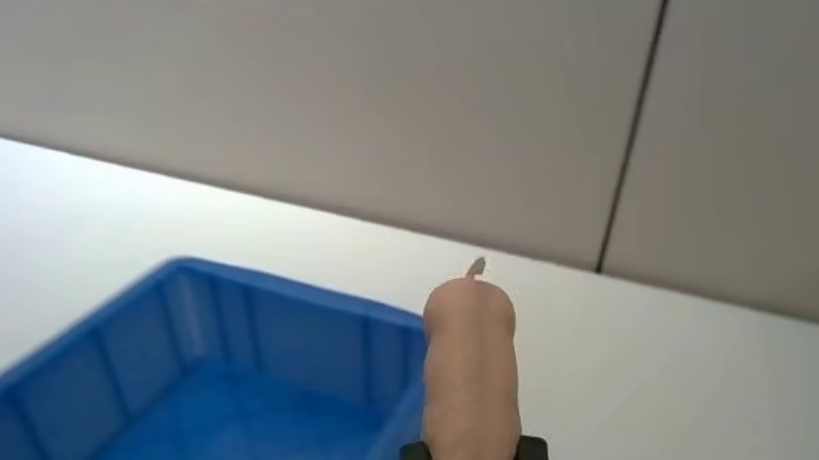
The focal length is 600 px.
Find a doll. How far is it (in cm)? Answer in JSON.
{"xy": [471, 384], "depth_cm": 16.6}
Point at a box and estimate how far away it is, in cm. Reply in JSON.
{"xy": [200, 448], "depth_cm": 32.2}
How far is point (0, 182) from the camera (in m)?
0.538
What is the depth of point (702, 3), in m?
0.394
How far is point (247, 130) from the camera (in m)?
0.546
